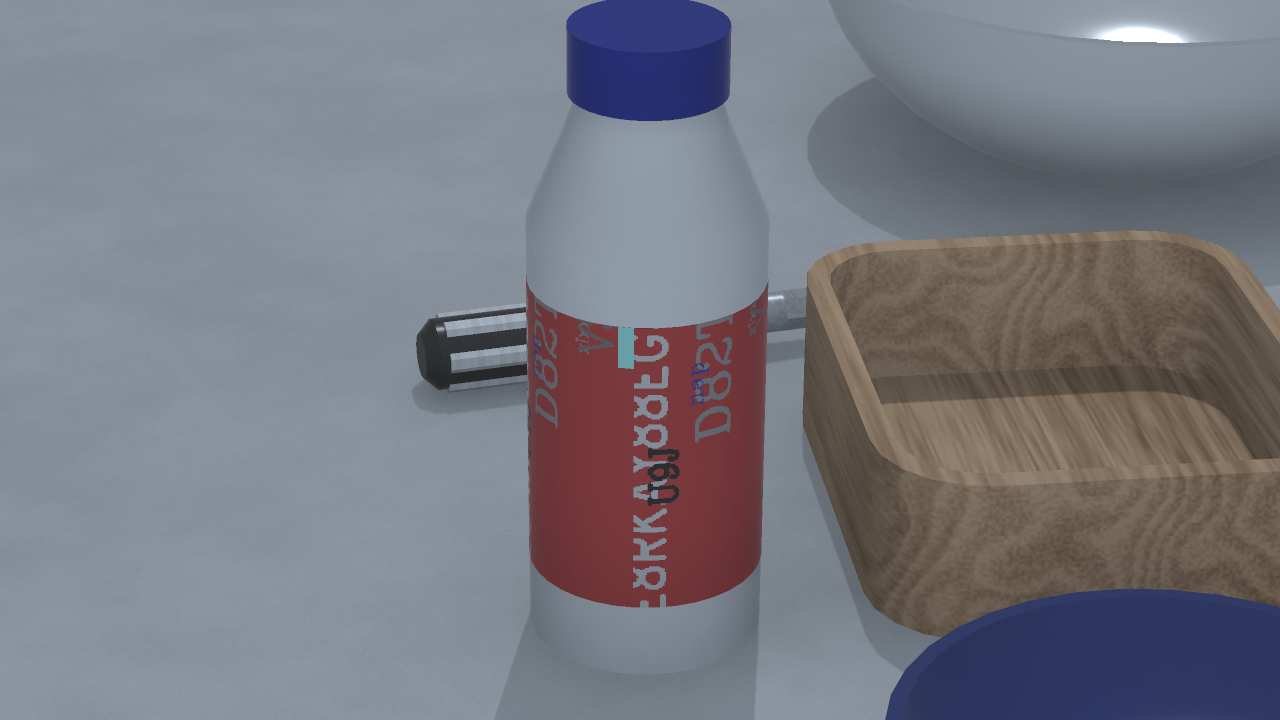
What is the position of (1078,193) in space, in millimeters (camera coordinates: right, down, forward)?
(116, -44, 795)

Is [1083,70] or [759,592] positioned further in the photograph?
[1083,70]

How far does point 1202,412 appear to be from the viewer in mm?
675

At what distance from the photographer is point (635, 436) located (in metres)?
0.558

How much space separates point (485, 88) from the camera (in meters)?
0.862

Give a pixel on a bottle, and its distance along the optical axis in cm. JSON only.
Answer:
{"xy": [646, 350], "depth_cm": 55.0}

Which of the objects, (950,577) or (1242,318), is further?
(1242,318)

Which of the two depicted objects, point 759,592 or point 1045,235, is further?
point 1045,235

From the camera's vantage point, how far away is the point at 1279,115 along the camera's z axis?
2.483 ft

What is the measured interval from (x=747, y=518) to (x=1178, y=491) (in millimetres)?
84

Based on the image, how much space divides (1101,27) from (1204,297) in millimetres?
214

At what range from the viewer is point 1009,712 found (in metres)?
0.553

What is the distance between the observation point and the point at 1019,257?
0.681m

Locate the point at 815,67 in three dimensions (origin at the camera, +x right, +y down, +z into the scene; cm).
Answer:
(5.1, -8.5, 87.8)

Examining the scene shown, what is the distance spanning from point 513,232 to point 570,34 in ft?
0.756

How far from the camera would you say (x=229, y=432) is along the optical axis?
2.199ft

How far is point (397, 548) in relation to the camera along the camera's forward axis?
24.58 inches

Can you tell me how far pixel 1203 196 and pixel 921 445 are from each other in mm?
171
